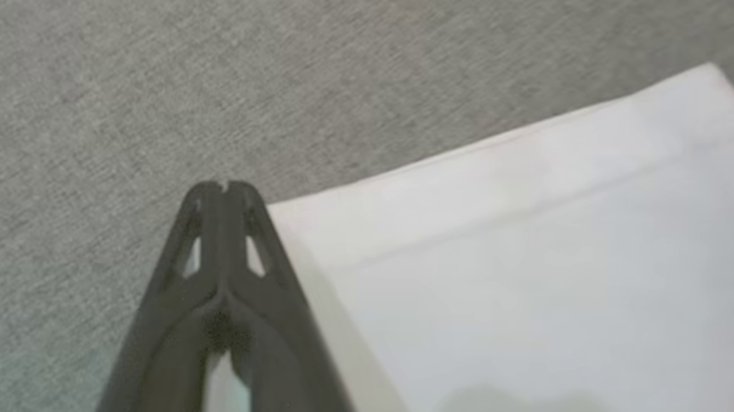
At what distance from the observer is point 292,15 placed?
0.144 m

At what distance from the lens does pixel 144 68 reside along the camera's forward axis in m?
0.131

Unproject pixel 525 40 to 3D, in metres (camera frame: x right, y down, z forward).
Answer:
(0.039, -0.042, 0.159)

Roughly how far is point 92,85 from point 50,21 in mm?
22

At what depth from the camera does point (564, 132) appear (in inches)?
6.13

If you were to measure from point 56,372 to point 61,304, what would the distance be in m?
0.014

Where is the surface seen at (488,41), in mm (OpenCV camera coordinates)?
(30, -41, 156)

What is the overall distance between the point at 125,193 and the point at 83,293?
2.3 cm

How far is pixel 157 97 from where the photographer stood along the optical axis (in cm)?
13.0

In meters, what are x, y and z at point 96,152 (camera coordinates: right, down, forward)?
(-0.060, -0.012, 0.123)

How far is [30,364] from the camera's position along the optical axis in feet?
0.365

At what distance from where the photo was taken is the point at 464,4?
0.156 meters

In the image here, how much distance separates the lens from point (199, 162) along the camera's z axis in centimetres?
12.9

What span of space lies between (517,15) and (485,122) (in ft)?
0.105

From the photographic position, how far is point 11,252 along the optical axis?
4.48 inches

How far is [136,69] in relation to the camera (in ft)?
0.429

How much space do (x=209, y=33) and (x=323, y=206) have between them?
51 millimetres

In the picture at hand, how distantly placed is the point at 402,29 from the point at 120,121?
0.239 feet
